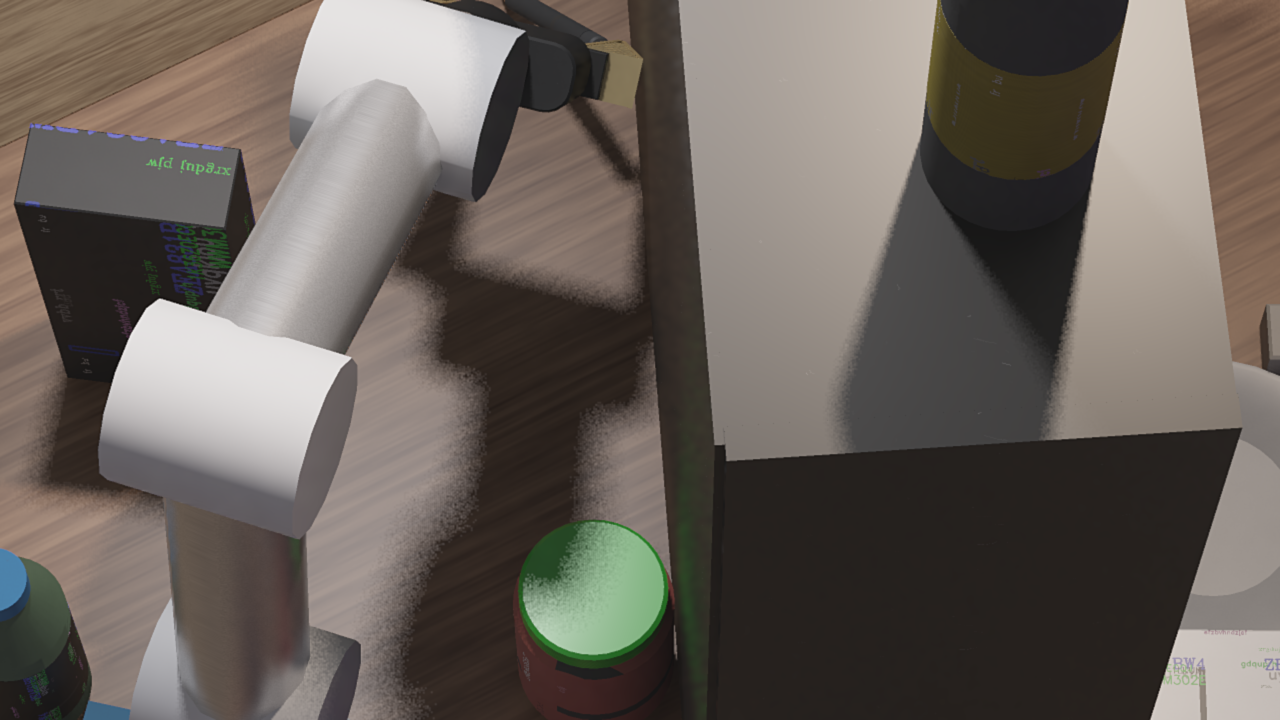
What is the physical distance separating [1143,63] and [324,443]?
0.371 meters

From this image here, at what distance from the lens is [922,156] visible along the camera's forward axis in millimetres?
1511

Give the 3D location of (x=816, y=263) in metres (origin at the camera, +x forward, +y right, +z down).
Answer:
(1.502, 0.059, -0.032)

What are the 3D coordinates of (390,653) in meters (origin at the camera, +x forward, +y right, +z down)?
(2.092, -0.117, 0.138)

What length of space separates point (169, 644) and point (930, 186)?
51.1cm

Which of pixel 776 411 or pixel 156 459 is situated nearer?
pixel 776 411

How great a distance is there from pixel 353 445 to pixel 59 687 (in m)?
0.196

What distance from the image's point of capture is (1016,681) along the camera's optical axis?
5.576 feet

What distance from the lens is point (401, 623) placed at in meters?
2.098

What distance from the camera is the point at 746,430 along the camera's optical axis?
147.7 cm

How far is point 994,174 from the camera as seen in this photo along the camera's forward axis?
4.818ft

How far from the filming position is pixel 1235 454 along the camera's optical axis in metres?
2.126

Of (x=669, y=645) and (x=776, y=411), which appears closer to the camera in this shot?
(x=776, y=411)

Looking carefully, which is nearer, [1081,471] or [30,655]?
[1081,471]

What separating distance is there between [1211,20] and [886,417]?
2.603 ft

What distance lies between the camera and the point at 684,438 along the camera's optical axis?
178.1cm

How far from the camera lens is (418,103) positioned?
180.1 cm

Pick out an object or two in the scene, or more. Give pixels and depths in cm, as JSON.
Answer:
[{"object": "jar", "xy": [594, 624], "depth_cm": 198.7}]
